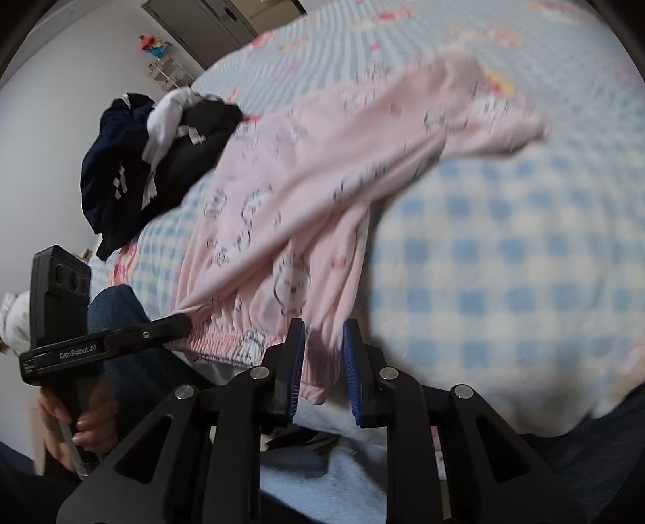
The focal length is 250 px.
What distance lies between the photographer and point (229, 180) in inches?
10.81

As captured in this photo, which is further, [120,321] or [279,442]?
[279,442]

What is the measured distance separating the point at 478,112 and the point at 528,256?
12.9 cm

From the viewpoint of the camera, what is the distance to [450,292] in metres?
0.117

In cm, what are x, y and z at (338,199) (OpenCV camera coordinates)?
(1.1, -4.1, 15.2)

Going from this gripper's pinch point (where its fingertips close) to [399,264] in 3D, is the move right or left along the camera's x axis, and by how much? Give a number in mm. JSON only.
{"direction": "right", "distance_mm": 43}

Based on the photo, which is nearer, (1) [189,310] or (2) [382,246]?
(2) [382,246]

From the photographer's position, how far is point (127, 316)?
28.2 cm

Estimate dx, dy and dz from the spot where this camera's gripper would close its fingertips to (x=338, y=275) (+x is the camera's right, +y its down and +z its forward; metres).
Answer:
(0.009, -0.030, 0.012)

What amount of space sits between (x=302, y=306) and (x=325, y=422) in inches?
3.49

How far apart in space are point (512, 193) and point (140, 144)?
48.2cm

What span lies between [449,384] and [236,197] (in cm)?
24.3

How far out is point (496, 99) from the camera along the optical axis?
140 millimetres

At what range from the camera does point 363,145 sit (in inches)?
6.59

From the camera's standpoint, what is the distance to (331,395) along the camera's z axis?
0.144m

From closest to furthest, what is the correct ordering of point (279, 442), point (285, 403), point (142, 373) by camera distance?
point (285, 403), point (142, 373), point (279, 442)

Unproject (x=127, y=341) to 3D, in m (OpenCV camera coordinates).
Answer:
(-0.138, 0.055, 0.131)

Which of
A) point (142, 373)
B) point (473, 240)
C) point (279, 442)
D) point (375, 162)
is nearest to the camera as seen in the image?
point (473, 240)

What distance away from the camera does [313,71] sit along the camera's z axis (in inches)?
14.86

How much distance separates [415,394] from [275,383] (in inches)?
1.84

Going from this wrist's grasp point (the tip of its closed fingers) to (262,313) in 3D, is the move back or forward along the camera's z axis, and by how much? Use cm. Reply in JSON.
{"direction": "forward", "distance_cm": 2.5}

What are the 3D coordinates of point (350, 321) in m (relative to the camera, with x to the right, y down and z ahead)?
(0.014, 0.027, 0.117)

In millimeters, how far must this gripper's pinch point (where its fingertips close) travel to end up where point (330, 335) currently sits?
6

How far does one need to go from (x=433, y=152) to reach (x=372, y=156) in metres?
0.043

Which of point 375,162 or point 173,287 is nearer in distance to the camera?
point 375,162

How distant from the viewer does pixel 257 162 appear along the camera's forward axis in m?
0.252

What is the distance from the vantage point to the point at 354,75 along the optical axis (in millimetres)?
285
